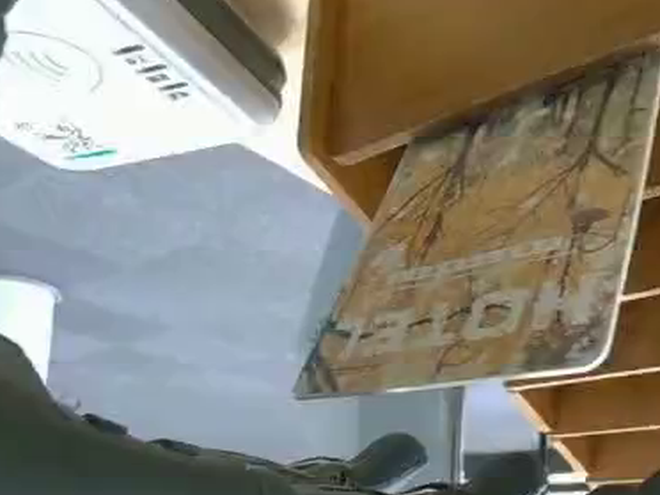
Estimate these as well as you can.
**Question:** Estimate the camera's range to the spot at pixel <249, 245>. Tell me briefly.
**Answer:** From where the picture was taken, the spot at pixel <249, 245> is about 238.3 centimeters away.

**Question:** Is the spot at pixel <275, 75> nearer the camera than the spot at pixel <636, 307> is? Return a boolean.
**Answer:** False

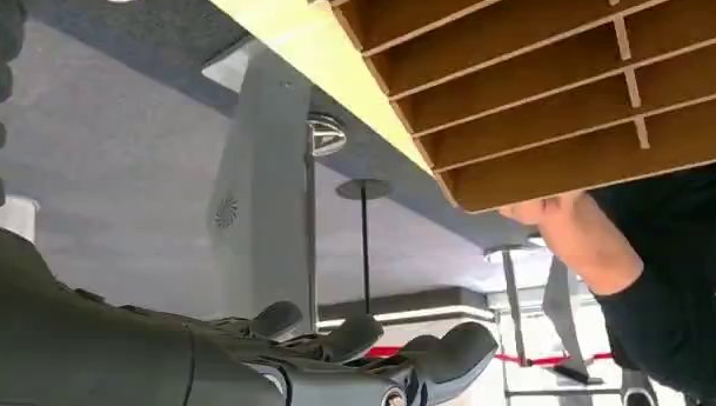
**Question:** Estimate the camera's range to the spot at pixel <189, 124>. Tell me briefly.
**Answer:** From where the picture was taken, the spot at pixel <189, 124> is about 193.6 centimeters away.

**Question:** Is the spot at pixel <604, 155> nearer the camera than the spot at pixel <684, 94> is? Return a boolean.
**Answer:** False

